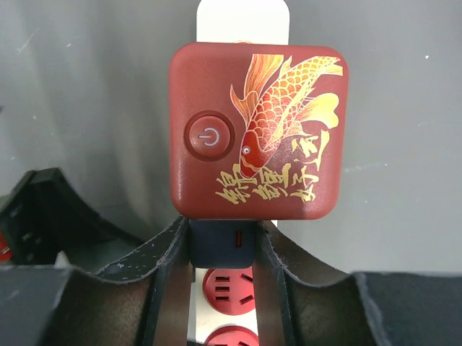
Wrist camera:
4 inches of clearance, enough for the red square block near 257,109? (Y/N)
Y
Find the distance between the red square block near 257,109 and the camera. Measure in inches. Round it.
4 inches
